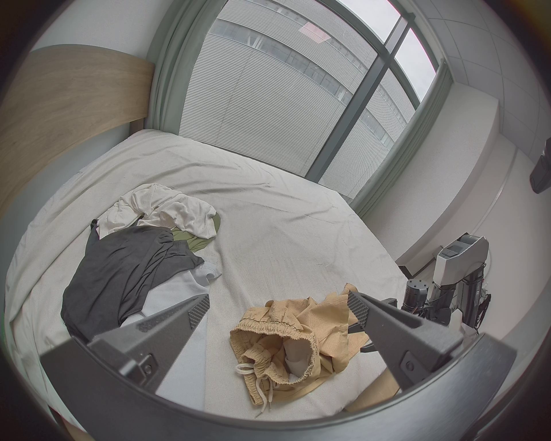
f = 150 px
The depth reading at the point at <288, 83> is thirty-seven inches.
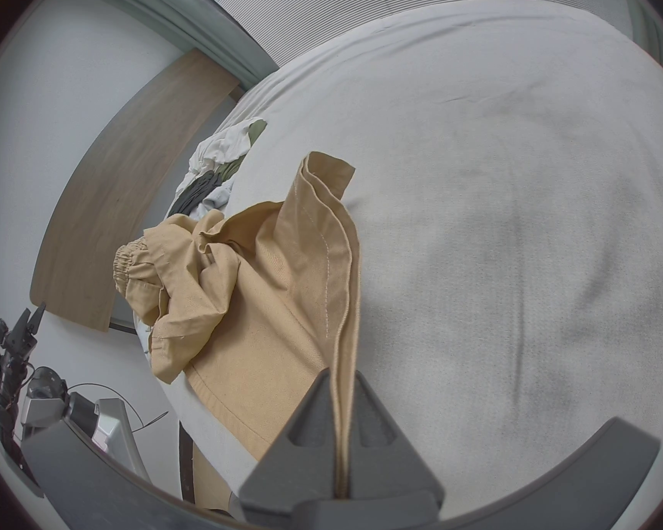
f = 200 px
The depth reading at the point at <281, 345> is five inches.
